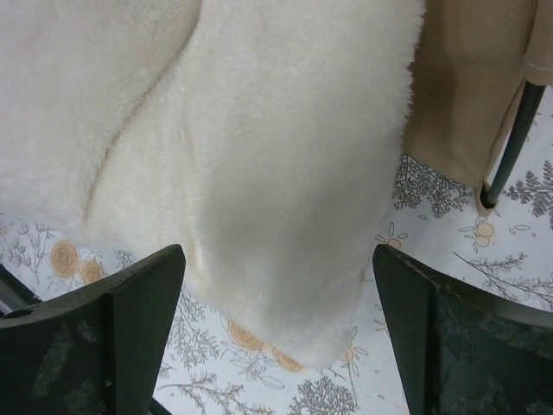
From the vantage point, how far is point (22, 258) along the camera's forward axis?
36.8 cm

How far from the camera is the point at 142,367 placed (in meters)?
0.107

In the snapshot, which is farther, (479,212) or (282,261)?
(479,212)

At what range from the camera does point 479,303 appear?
0.265ft

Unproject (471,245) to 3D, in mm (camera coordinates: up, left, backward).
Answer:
(-24, -133, -233)

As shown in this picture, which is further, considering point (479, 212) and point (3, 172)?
point (479, 212)

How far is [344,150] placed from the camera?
0.145m

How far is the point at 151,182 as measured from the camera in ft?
0.601

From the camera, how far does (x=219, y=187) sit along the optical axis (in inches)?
6.35

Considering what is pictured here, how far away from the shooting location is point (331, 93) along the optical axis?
13.7cm

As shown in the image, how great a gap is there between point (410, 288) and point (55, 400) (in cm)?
9.7

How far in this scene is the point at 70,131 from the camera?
0.177 metres

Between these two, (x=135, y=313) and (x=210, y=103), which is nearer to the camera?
(x=135, y=313)

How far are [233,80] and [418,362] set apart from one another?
0.129m

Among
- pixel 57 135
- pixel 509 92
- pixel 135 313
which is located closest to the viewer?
pixel 135 313

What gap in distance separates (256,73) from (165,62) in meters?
0.062

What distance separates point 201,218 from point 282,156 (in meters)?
0.052

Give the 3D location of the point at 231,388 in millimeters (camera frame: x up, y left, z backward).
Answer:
(-151, 42, -286)

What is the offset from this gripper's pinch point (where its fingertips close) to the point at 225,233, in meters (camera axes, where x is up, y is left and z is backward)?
(0.009, 0.026, -0.019)

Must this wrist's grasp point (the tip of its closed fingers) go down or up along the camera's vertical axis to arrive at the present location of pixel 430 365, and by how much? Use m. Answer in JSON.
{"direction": "down", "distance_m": 0.024}

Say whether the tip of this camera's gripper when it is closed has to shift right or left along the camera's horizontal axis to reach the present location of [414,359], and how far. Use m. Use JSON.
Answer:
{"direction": "right", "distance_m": 0.044}

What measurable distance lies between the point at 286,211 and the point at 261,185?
17 mm

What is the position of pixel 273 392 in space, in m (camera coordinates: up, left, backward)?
(-0.148, 0.005, -0.275)

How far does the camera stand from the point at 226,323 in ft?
0.949

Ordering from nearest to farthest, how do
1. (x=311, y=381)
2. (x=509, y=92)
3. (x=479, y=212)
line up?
(x=509, y=92)
(x=479, y=212)
(x=311, y=381)

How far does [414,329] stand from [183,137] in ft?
0.437

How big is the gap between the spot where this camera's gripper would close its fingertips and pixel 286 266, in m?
0.023
